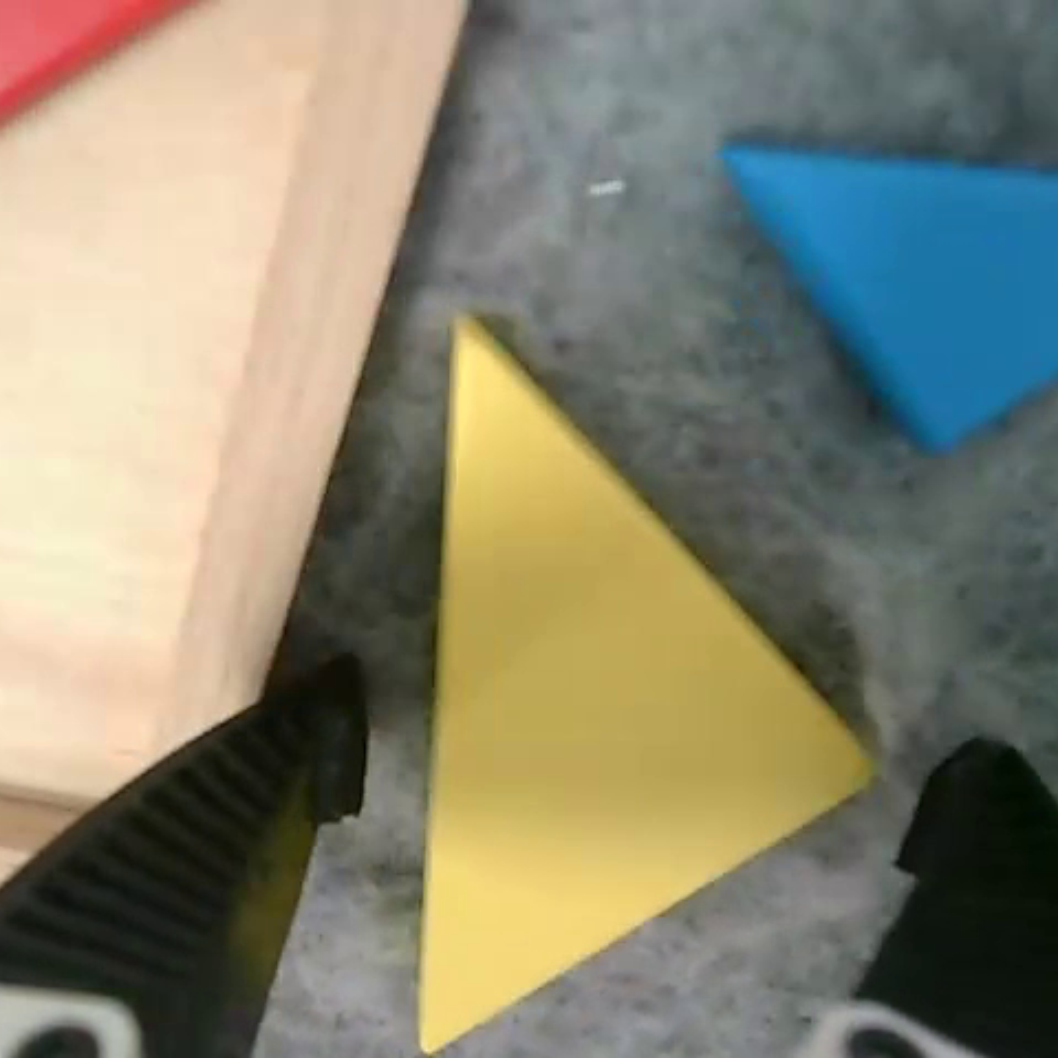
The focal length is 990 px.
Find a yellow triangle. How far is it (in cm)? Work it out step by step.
Pixel: (589, 704)
Endpoints: (434, 685), (829, 706)
Size in pixels = sqrt((829 - 434)^2 + (706 - 685)^2) = 396 px
Real size: about 4.2 cm
Distance from the camera = focal length * real size / size in pixels = 990 * 4.2 / 396 = 10.5 cm
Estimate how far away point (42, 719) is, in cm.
11.7
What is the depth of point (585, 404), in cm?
10.0
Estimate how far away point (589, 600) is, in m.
0.102
